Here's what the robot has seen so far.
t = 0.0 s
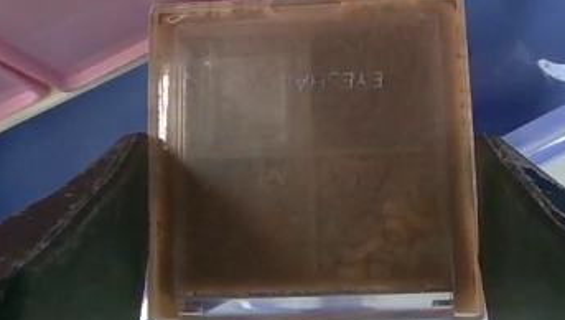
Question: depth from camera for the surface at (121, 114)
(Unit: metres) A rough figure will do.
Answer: 0.26 m

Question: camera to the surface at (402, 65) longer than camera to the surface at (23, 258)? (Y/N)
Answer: Y

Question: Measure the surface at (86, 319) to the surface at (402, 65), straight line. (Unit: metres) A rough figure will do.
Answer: 0.08 m

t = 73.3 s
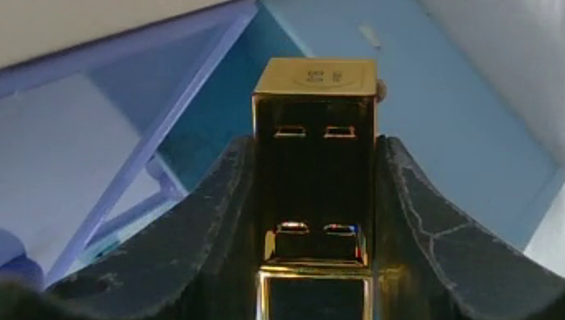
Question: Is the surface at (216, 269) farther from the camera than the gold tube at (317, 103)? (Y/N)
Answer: N

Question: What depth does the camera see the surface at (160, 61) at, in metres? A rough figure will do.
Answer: 0.16 m

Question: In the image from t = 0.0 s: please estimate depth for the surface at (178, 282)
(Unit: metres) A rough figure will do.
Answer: 0.14 m

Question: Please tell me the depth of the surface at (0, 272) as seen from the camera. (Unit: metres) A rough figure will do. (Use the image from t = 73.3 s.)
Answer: 0.21 m

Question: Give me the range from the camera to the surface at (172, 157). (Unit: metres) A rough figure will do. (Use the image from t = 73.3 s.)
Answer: 0.23 m

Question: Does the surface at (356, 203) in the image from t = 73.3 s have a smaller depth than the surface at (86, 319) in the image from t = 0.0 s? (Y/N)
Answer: N

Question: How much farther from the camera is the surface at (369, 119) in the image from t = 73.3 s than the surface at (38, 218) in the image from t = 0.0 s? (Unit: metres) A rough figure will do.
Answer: 0.03 m

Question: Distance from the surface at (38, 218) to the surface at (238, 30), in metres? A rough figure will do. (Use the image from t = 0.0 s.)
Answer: 0.06 m

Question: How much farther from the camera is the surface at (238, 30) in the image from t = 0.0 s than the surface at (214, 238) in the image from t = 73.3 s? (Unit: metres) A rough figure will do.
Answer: 0.05 m

